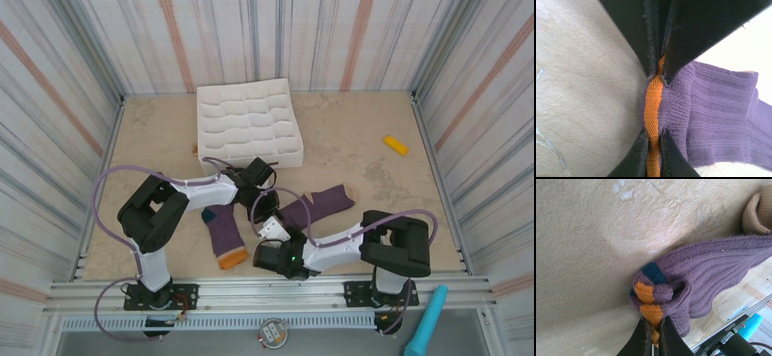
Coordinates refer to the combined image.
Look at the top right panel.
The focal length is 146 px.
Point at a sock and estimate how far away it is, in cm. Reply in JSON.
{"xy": [716, 111], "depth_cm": 13.7}
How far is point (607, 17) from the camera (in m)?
0.11
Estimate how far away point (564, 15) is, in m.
0.09
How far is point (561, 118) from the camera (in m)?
0.08
